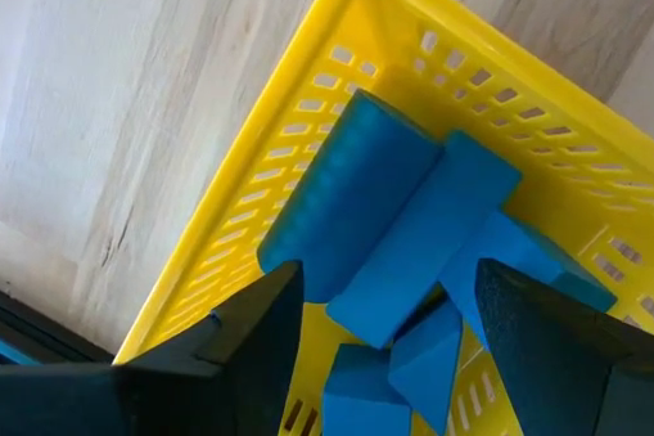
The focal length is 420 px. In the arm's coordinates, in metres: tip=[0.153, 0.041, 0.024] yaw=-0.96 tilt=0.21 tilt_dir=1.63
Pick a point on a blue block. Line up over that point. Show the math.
Blue block: at (464, 190)
Where the gripper would land: (402, 254)
Gap right in the picture ≈ 0.018 m
Gap up in the picture ≈ 0.020 m
Picture right, in the arm's axes = (cos(yaw), sin(yaw)) = (cos(-0.96), sin(-0.96)) = (0.574, -0.819)
Picture up, in the arm's axes = (-sin(yaw), cos(yaw)) = (0.819, 0.574)
Move = gap right * picture right + gap up * picture up = 0.018 * (0.574, -0.819) + 0.020 * (0.819, 0.574) = (0.027, -0.003) m
Target = tip + move = (0.153, 0.041) + (0.027, -0.003) = (0.180, 0.038) m
Length of the move = sqrt(0.027^2 + (-0.003)^2) = 0.027 m
Lined up before the move (within 0.02 m)? 0.027 >= 0.02, so no
